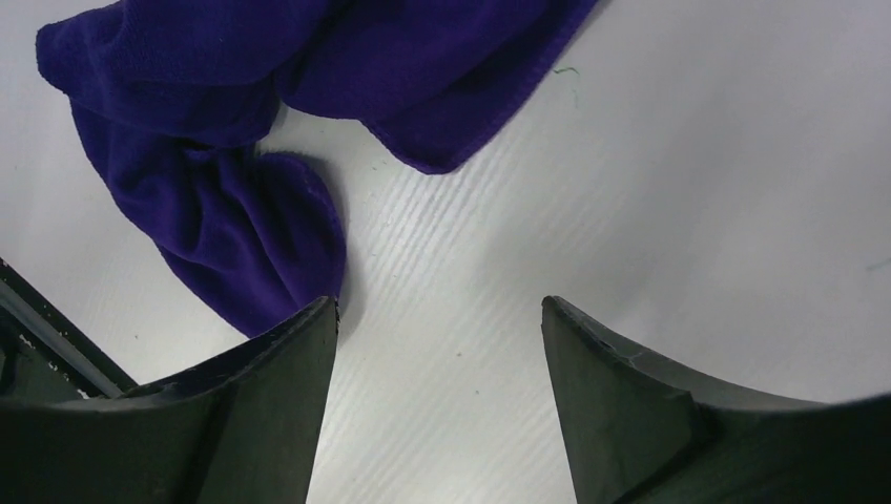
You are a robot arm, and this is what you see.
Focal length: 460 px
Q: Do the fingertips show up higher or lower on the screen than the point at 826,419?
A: higher
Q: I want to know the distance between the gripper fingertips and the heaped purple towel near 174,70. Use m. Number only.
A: 0.128
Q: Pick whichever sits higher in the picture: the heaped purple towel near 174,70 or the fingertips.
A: the heaped purple towel near 174,70
